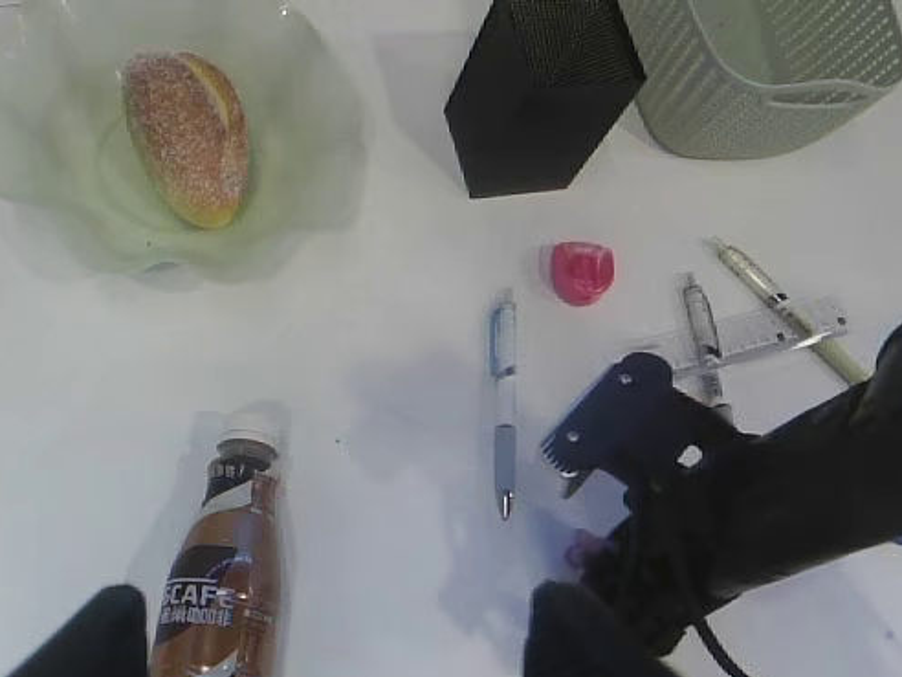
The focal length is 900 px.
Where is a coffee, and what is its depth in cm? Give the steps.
Location: (220, 615)
Opposite edges: (169, 570), (286, 584)
Size in the image = √((286 - 169)² + (584 - 570)²) = 118 px
Actual size ≈ 5.9 cm
Depth = focal length × actual size / size in the image = 900 × 5.9 / 118 = 45.0 cm
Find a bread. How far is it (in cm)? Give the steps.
Location: (184, 138)
Opposite edges: (176, 54), (202, 231)
Size in the image = √((202 - 176)² + (231 - 54)²) = 179 px
Actual size ≈ 9.8 cm
Depth = focal length × actual size / size in the image = 900 × 9.8 / 179 = 49.3 cm
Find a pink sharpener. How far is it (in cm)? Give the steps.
Location: (578, 274)
Opposite edges: (583, 243), (583, 305)
Size in the image = 305 - 243 = 62 px
Actual size ≈ 4.0 cm
Depth = focal length × actual size / size in the image = 900 × 4.0 / 62 = 58.1 cm
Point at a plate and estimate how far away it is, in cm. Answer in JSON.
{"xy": [30, 110], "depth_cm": 52.6}
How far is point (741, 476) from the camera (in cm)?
36.3
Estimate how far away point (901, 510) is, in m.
0.291
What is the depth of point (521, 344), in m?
0.564
